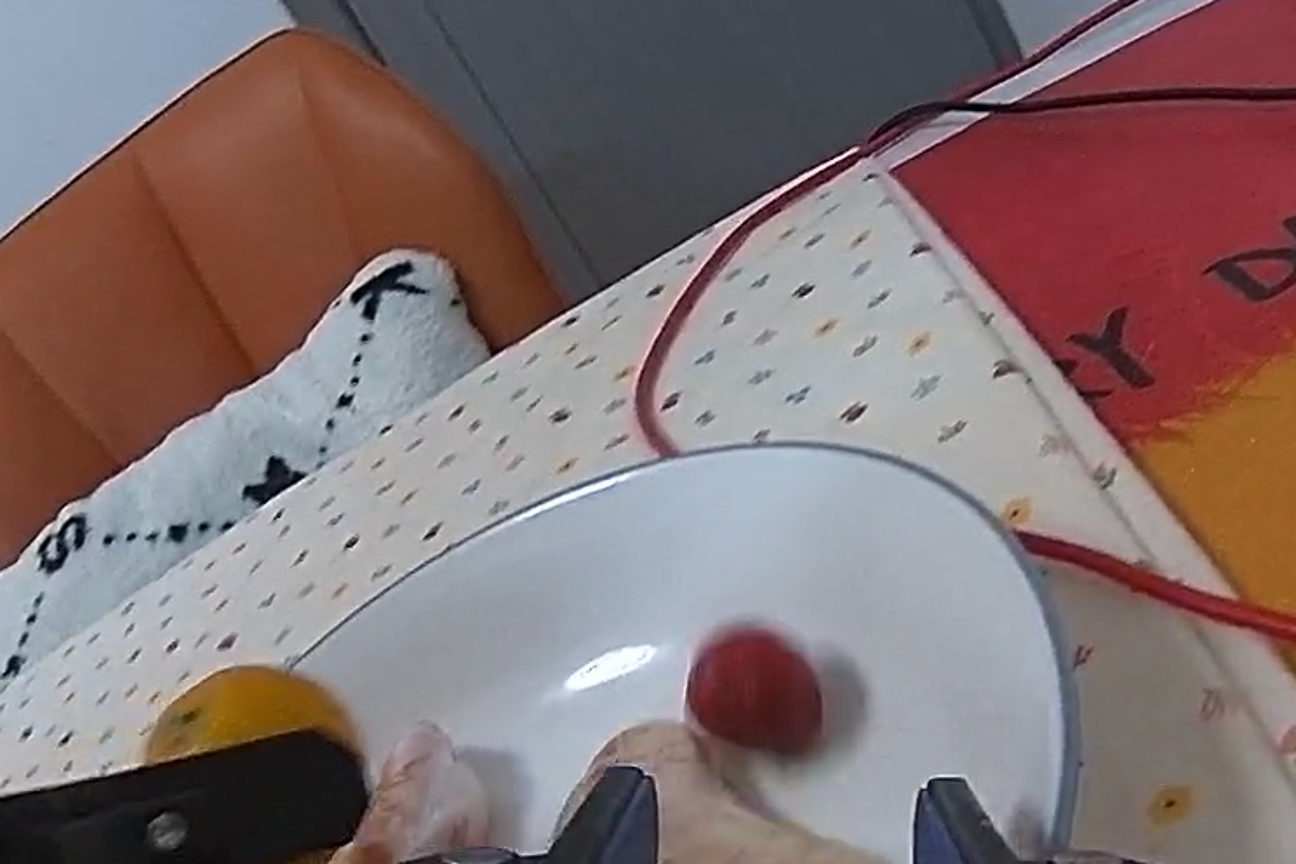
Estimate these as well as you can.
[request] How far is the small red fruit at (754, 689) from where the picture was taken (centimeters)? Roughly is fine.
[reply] Maybe 22 cm.
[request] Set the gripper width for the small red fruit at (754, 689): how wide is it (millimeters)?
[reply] Just about 25 mm.
